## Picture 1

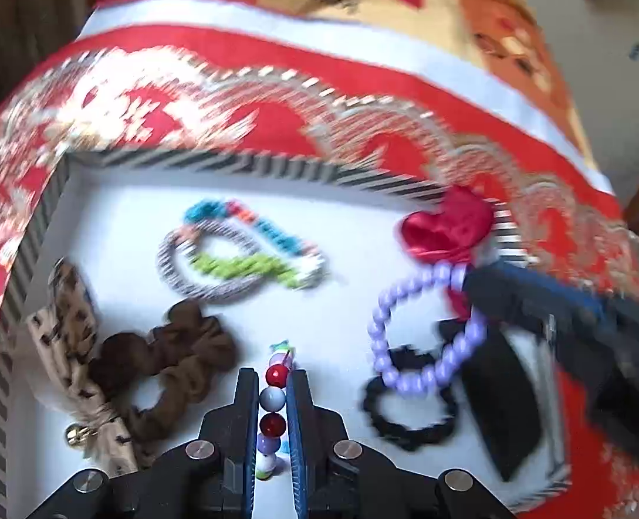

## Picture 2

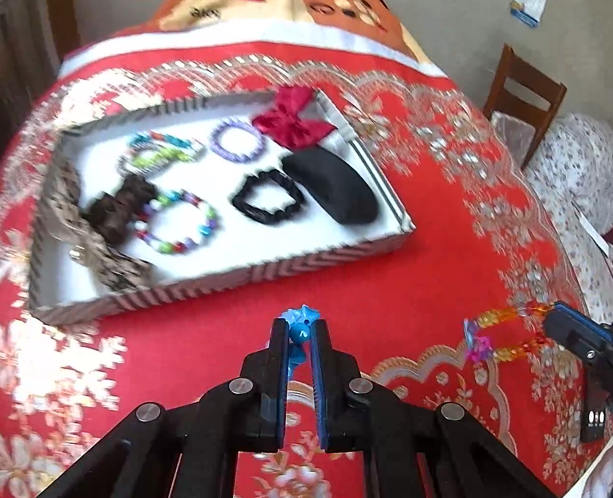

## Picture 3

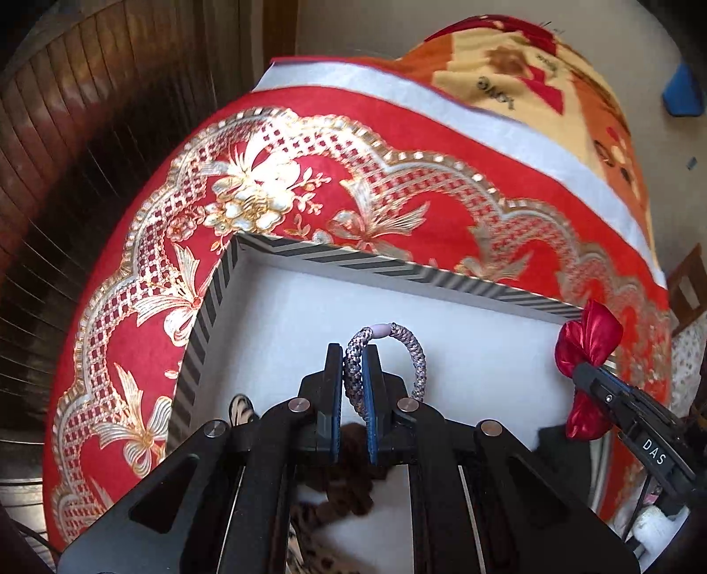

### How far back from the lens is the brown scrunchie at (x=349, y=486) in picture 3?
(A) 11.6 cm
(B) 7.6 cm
A

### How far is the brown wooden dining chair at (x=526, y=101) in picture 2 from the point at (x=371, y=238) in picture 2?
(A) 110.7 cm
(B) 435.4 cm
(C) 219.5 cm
A

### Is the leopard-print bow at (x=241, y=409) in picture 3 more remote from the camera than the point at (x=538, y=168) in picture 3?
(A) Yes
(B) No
B

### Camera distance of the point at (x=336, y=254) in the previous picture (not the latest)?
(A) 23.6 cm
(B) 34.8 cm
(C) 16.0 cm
A

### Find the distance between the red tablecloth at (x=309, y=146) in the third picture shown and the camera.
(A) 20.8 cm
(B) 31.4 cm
A

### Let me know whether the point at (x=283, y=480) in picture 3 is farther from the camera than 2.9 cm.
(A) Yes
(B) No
A

